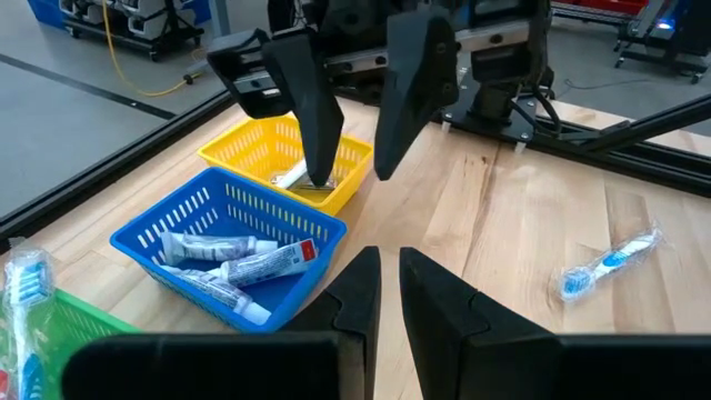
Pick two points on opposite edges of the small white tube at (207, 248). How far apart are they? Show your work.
Actual size ≈ 9.2 cm
Edge pixels: (163, 248), (274, 248)
Apparent size = 274 - 163 = 111 px
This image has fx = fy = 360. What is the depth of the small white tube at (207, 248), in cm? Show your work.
Depth = focal length × actual size / apparent size = 360 × 9.2 / 111 = 29.8 cm
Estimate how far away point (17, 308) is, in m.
0.220
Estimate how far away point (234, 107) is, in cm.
54.2
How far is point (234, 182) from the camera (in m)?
0.340
